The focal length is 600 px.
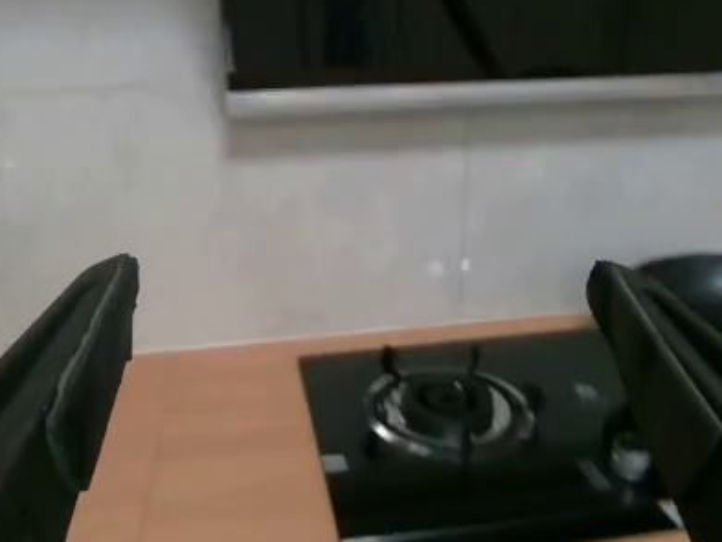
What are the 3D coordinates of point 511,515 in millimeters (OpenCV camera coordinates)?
(151, 248, 619)

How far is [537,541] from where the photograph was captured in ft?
1.938

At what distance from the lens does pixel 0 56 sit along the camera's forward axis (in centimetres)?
76.6

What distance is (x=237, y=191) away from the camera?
89.3 centimetres

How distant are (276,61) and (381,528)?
1.831 ft

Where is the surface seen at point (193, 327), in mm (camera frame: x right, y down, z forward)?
(-268, 90, 950)

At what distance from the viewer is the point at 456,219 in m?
0.988

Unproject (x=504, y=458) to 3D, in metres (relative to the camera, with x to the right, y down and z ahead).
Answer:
(0.162, 0.214, 0.699)

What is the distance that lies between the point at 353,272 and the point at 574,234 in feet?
1.248

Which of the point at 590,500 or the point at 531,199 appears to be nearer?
the point at 590,500

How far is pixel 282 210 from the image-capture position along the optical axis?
3.009ft

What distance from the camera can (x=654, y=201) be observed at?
1046 millimetres

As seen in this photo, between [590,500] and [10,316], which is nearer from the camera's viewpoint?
[590,500]

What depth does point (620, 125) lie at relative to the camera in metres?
0.973

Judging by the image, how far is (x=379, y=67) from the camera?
786mm

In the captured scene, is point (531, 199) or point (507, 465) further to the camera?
point (531, 199)

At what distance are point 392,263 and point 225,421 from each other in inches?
15.09

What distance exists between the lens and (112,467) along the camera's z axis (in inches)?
26.02

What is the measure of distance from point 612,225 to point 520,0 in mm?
438

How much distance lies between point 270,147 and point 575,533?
622 millimetres

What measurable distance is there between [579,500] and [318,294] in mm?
495
